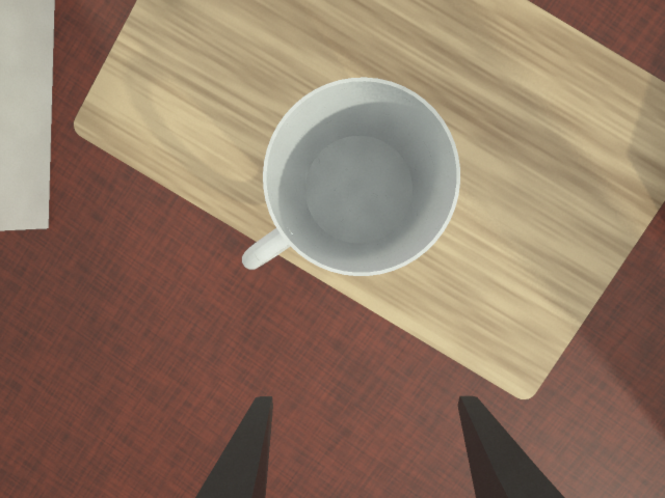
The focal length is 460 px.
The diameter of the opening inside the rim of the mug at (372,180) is 0.082 m.
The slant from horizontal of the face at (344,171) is 0°.
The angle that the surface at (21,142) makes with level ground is 90°.
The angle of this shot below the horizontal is 85°.
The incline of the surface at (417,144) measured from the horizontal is 86°.
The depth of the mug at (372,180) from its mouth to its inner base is 0.098 m.
